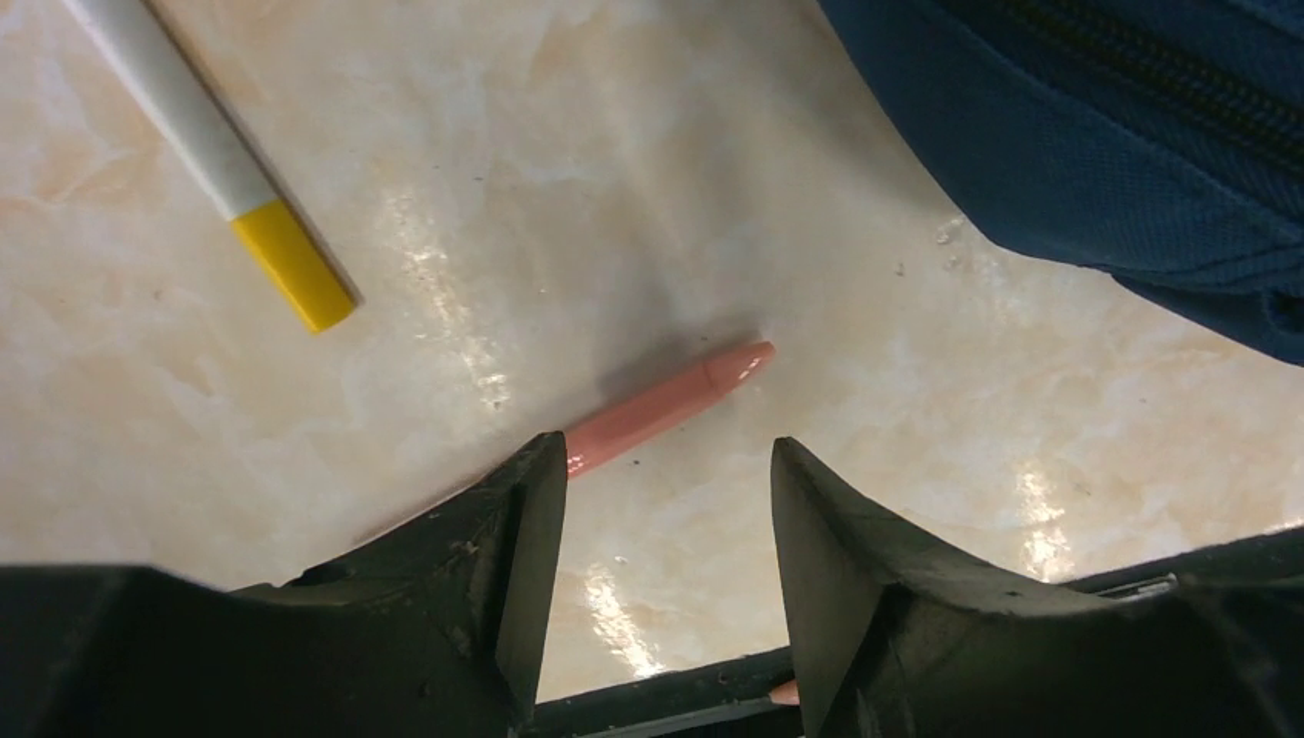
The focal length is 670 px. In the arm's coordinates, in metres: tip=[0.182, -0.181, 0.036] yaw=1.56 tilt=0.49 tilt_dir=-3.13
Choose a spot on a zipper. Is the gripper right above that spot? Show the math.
Zipper: at (1220, 103)
Spot straight below the gripper: (664, 411)
Gap right in the picture ~ 0.067 m
Gap up in the picture ~ 0.074 m
Picture right, in the arm's axes = (cos(yaw), sin(yaw)) = (cos(1.56), sin(1.56)) = (0.011, 1.000)
Picture up, in the arm's axes = (-sin(yaw), cos(yaw)) = (-1.000, 0.011)
Move = gap right * picture right + gap up * picture up = 0.067 * (0.011, 1.000) + 0.074 * (-1.000, 0.011) = (-0.073, 0.068) m
Goal = tip + move = (0.182, -0.181) + (-0.073, 0.068) = (0.109, -0.113) m
Length of the move = sqrt((-0.073)**2 + 0.068**2) = 0.100 m
Lined up (within 0.02 m)? 0.100 >= 0.02, so no
